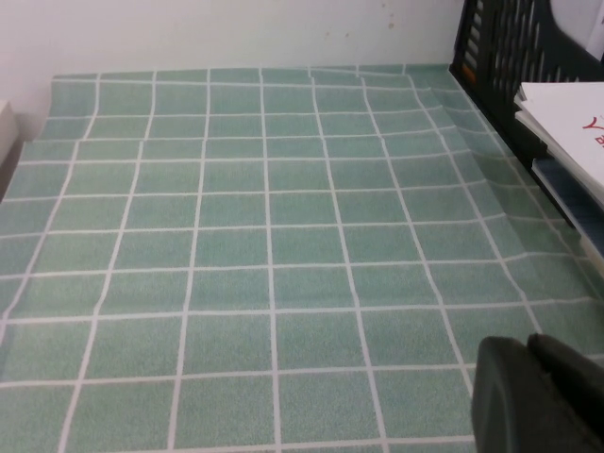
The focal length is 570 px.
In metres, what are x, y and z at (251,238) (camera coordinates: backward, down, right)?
(-0.383, 0.004, -0.035)

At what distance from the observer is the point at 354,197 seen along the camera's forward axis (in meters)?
0.42

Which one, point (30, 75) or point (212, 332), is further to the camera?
point (30, 75)

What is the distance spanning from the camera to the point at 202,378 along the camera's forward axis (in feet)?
0.97

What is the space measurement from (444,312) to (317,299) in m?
0.07

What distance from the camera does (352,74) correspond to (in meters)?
0.58

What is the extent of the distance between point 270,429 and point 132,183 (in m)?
0.23

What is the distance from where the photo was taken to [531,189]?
1.406 ft

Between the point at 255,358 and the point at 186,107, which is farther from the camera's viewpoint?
the point at 186,107

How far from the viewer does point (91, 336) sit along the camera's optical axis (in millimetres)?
317

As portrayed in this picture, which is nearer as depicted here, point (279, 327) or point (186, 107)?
point (279, 327)

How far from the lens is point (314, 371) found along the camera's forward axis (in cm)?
30.0

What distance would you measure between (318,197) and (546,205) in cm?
16.3

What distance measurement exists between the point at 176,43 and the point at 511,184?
1.074 ft

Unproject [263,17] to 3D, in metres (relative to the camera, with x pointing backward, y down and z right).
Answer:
(-0.537, -0.200, -0.038)

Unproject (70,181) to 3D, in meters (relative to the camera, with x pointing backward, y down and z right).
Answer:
(-0.432, -0.038, -0.175)

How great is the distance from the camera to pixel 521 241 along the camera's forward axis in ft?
1.25

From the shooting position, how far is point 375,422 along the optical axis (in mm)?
278

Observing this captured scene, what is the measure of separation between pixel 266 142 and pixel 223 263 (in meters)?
0.15

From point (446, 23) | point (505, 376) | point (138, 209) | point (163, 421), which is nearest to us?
point (505, 376)

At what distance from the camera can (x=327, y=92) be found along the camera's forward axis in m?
0.55

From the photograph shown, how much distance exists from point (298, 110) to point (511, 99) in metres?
0.18

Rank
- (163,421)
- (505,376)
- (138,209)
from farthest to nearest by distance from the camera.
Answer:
(138,209) → (163,421) → (505,376)
